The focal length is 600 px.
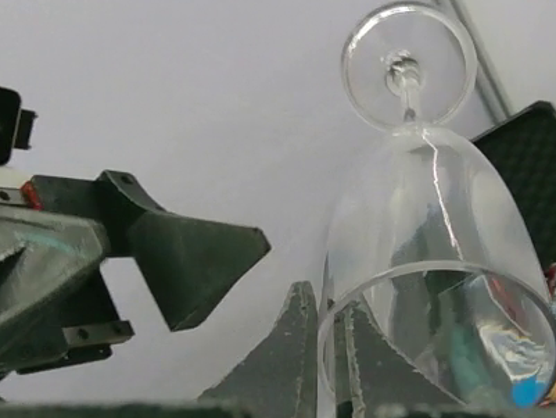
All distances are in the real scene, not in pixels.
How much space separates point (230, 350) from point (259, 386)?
0.757m

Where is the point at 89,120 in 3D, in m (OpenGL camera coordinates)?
(-0.217, 0.103, -0.725)

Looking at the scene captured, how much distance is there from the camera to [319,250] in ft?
2.782

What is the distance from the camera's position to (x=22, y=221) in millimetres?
222

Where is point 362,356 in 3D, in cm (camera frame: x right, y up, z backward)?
(1.4, -2.4, -9.4)

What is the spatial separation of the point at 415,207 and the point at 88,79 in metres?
0.640

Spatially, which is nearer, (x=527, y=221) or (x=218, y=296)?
(x=218, y=296)

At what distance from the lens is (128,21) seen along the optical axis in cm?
72.6

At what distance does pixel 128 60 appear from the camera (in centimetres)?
73.2

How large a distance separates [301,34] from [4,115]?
53.7cm

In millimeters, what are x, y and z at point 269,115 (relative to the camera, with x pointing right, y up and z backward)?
(-9, 122, -799)

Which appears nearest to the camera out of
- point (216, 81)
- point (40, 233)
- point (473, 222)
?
point (473, 222)

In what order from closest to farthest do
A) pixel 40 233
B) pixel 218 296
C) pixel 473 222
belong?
pixel 473 222 → pixel 40 233 → pixel 218 296

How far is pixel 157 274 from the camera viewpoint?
32.1 cm

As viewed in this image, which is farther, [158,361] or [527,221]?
[158,361]

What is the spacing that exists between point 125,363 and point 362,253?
0.689 m

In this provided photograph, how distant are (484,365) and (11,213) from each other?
0.172 m

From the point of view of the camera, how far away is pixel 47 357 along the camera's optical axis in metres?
0.259

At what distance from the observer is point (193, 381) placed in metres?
0.807

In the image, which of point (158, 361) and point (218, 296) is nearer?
point (218, 296)

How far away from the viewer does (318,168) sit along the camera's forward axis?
832 mm

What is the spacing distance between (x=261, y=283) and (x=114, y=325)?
0.519 meters

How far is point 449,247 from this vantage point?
135 mm
